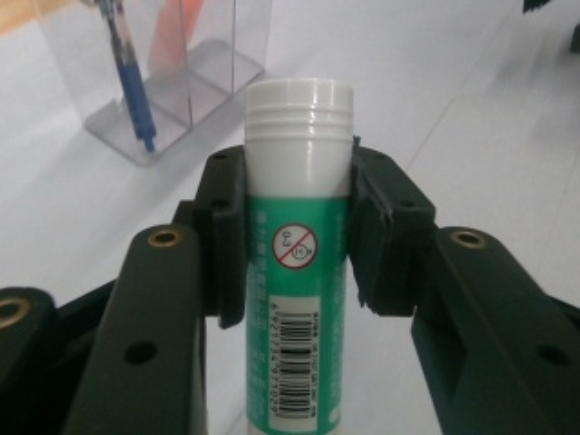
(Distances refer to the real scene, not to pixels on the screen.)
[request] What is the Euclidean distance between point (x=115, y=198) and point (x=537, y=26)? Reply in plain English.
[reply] The distance is about 40.3 cm.
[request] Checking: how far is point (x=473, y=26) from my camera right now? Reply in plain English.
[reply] Maybe 36.4 cm.
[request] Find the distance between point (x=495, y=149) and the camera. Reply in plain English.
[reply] It's about 27.7 cm away.
